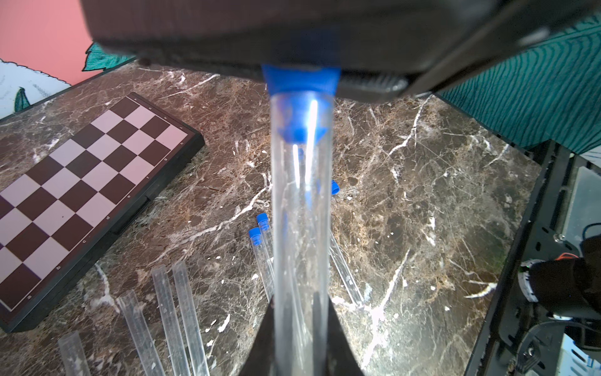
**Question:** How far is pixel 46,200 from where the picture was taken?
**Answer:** 26 centimeters

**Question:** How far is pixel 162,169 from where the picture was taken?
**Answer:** 30 centimeters

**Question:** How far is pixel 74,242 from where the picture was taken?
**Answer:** 25 centimeters

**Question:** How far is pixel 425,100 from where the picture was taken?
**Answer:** 45 centimeters

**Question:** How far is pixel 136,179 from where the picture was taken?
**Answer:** 29 centimeters

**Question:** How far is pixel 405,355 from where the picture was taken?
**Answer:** 26 centimeters

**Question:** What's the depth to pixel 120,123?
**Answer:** 32 centimeters

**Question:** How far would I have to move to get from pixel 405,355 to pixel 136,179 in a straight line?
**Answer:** 41 centimeters

